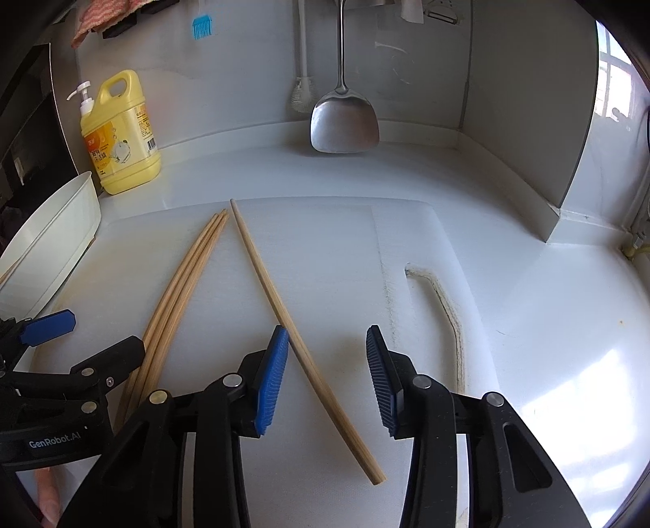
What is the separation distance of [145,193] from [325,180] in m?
0.285

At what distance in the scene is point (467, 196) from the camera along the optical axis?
0.836 ft

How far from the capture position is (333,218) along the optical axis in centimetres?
20.4

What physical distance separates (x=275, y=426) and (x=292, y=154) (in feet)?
1.133

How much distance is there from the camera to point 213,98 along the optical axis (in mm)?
311

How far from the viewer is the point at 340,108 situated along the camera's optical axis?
0.917 feet

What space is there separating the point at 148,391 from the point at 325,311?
11.5 centimetres

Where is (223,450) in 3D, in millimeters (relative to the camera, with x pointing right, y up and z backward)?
(-26, -43, -47)

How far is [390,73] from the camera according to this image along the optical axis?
0.967 feet

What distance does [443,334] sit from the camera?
133 mm

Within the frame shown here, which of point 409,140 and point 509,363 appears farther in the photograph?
point 409,140

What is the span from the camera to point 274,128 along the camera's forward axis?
0.358m

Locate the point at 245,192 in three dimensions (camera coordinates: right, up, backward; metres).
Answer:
(-0.093, 0.096, -0.263)

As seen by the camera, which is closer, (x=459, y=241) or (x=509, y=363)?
(x=509, y=363)

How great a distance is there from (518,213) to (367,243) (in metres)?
0.228

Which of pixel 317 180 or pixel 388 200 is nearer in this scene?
pixel 388 200

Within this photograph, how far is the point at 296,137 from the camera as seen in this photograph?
1.209 ft

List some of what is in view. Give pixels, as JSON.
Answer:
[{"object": "single chopstick", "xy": [293, 325]}]
